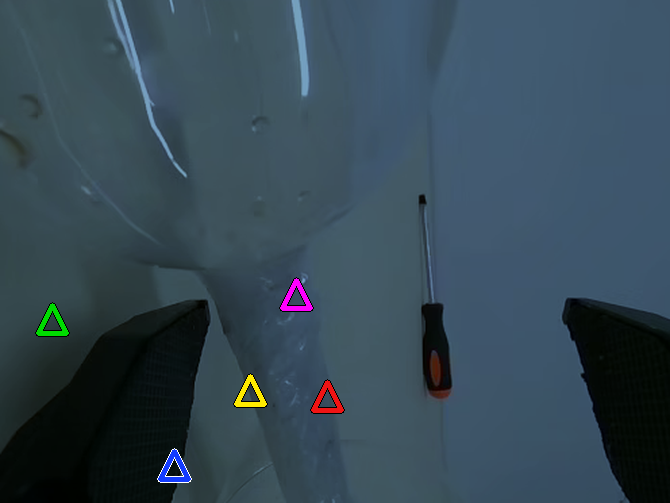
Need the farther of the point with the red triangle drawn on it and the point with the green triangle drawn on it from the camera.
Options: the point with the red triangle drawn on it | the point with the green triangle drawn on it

the point with the red triangle drawn on it

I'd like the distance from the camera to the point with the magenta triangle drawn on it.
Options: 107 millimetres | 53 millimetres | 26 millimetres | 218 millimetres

107 millimetres

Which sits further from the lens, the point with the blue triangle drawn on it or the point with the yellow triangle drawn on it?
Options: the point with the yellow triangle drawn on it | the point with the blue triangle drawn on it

the point with the yellow triangle drawn on it

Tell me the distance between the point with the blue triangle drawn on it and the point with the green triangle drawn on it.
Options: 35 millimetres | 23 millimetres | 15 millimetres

35 millimetres

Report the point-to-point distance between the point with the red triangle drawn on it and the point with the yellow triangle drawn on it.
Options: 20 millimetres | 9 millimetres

20 millimetres

